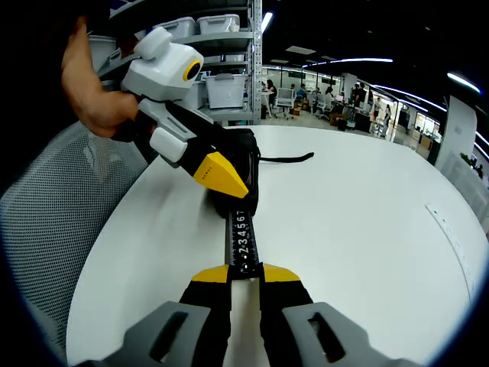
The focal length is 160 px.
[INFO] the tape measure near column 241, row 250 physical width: 0.024m
